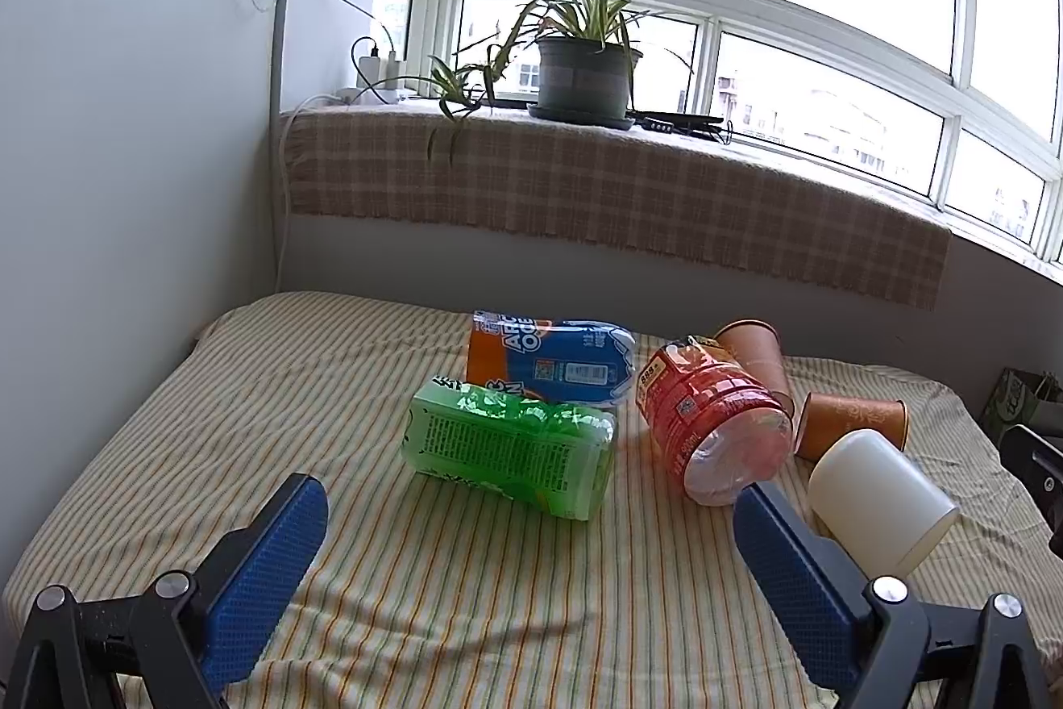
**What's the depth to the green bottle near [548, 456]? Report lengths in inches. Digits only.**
10

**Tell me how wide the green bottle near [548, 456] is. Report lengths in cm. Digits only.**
5

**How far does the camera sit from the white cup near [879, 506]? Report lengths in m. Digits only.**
0.23

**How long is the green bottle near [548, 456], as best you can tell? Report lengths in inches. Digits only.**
5

